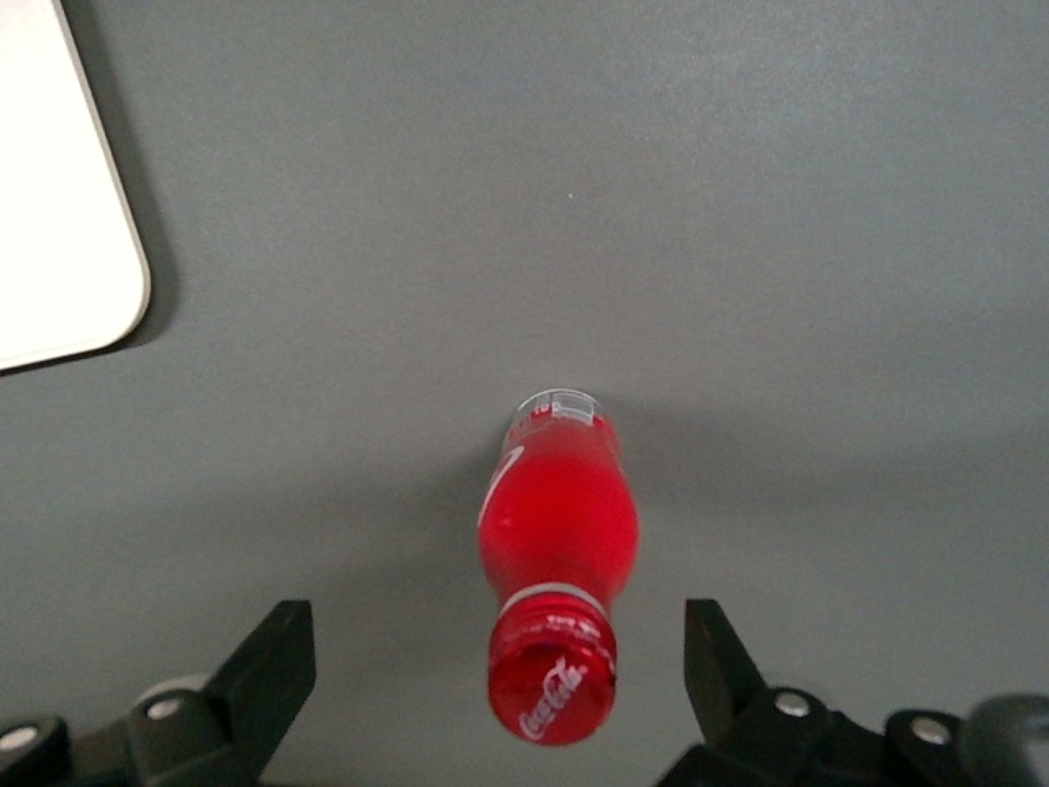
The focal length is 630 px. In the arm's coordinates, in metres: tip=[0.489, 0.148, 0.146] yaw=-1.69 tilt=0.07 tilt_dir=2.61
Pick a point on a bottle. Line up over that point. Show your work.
Bottle: pixel (556, 559)
Going straight down, the gripper lands at: (492, 611)
Gap right in the picture ≈ 0.016 m
Gap up in the picture ≈ 0.013 m
Picture right, in the arm's axes = (cos(yaw), sin(yaw)) = (cos(-1.69), sin(-1.69)) = (-0.119, -0.993)
Picture up, in the arm's axes = (-sin(yaw), cos(yaw)) = (0.993, -0.119)
Move = gap right · picture right + gap up · picture up = 0.016 · (-0.119, -0.993) + 0.013 · (0.993, -0.119) = (0.011, -0.017) m
Goal = tip + move = (0.489, 0.148) + (0.011, -0.017) = (0.500, 0.131) m
Distance to move = √(0.011² + (-0.017)²) = 0.02025 m
Lined up already (within 0.02 m)? 0.02025 ≥ 0.02, so no
